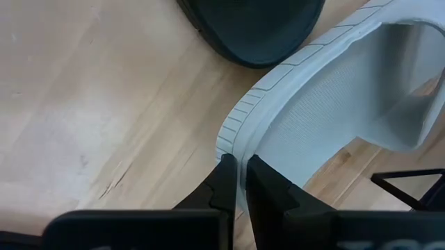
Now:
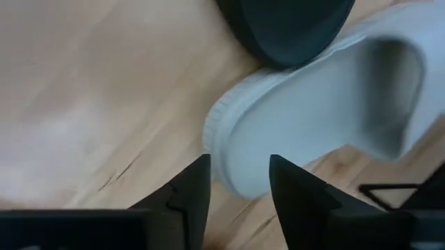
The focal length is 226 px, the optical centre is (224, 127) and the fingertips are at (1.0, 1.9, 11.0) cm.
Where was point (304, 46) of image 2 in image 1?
[277, 45]
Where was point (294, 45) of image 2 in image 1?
[265, 45]
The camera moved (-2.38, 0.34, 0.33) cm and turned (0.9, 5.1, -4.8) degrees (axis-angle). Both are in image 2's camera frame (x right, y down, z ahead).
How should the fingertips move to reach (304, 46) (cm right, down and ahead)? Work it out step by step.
Same point in image 1: (277, 45)
Lens distortion: small
Without the rotation = (277, 45) rotated by (-0.9, -5.1, 4.8) degrees = (262, 54)
Disparity in x = 262 - 304 = -42 px
Pixels from centre = 262 - 224 = 38 px
Depth = (focal length * move right - pixels from centre * move ahead) / disparity = (226 * (-2.38) - 38 * 0.33) / (-42) = (-537.88 - 12.54) / (-42) = -550.42 / (-42) = 13.1 cm
Right of the camera = (x - centre x) * depth / focal length = (304 - 224) * 13.1 / 226 = 4.6 cm
Down from the camera = (y - centre y) * depth / focal length = (46 - 127) * 13.1 / 226 = -4.7 cm
Offset = (right, down, depth) - fingertips = (4.6, -4.7, 13.1) - (1.0, 1.9, 11.0) = (3.6, -6.6, 2.1) cm
Between the fingers? no
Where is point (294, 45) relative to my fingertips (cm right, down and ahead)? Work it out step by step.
Same point in image 1: (265, 45)
Lens distortion: small
Without the rotation = (265, 45) rotated by (-0.9, -5.1, 4.8) degrees = (251, 53)
Disparity in x = 251 - 294 = -43 px
Pixels from centre = 251 - 224 = 27 px
Depth = (focal length * move right - pixels from centre * move ahead) / disparity = (226 * (-2.38) - 27 * 0.33) / (-43) = (-537.88 - 8.91) / (-43) = -546.79 / (-43) = 12.7 cm
Right of the camera = (x - centre x) * depth / focal length = (294 - 224) * 12.7 / 226 = 3.9 cm
Down from the camera = (y - centre y) * depth / focal length = (45 - 127) * 12.7 / 226 = -4.6 cm
Offset = (right, down, depth) - fingertips = (3.9, -4.6, 12.7) - (1.0, 1.9, 11.0) = (2.9, -6.5, 1.7) cm
Between the fingers? no
